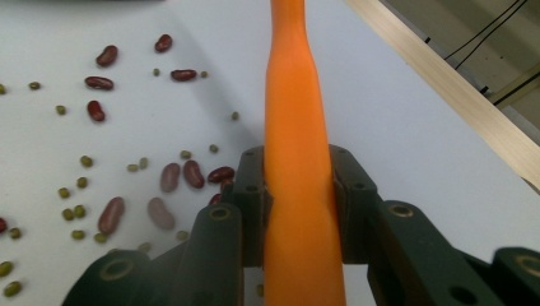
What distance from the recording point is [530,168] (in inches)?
9.95

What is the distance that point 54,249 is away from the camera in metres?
0.113

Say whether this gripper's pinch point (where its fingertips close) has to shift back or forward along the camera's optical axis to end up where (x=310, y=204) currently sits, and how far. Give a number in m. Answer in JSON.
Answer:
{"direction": "back", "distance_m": 0.034}

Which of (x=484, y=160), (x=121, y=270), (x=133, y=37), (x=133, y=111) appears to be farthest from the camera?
(x=484, y=160)

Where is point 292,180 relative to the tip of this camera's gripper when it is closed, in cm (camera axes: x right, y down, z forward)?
(-0.2, 0.2, -3.2)

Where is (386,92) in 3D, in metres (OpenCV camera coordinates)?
(0.096, -0.049, 0.226)

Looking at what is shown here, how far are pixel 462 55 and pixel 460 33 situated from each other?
0.278 feet

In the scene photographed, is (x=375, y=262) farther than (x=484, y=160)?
No

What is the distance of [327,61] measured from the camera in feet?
0.745

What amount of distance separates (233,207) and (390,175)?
139 millimetres

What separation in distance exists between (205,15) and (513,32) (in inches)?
47.98

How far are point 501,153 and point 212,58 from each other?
10.59 inches

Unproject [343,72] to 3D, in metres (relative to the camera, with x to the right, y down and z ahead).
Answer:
(0.060, -0.065, 0.225)

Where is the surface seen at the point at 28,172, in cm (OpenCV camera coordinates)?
(-11.0, 0.9, 12.5)

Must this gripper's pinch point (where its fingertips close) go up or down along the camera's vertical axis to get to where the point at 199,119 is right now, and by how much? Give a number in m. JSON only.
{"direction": "up", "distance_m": 0.026}

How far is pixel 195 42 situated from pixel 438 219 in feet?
0.662

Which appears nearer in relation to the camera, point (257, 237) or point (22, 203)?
point (257, 237)

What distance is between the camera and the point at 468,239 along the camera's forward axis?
0.170 meters

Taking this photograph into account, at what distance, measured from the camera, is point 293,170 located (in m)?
0.081

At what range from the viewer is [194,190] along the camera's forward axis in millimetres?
141

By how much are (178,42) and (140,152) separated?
3.63 inches

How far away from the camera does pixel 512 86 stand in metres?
1.036

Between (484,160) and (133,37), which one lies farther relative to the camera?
(484,160)

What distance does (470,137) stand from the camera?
0.223 metres

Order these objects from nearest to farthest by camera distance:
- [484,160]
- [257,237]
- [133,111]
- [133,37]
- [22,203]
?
[257,237] → [22,203] → [133,111] → [133,37] → [484,160]

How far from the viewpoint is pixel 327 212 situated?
7.8 cm

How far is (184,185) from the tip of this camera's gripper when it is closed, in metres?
0.061
